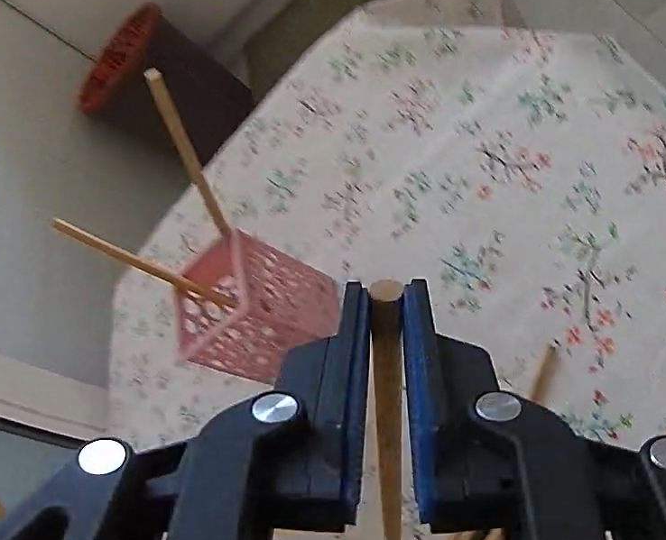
> Which is the far one, the pink basket at pixel x=261, y=311 or the floral cloth at pixel x=665, y=246? Answer in a sentence.
The more distant is the pink basket.
> depth from camera for the surface at x=393, y=236
Use inches. Tell me briefly.
15.8 inches or so.
> What's the camera's distance to the surface at x=447, y=249? Use inches. Tell me briefly.
14.4 inches from the camera.
> What's the distance between the floral cloth at pixel x=665, y=246 and the pink basket at pixel x=261, y=311? Use inches. Tell me briefly.
Best guess: 9.3 inches.
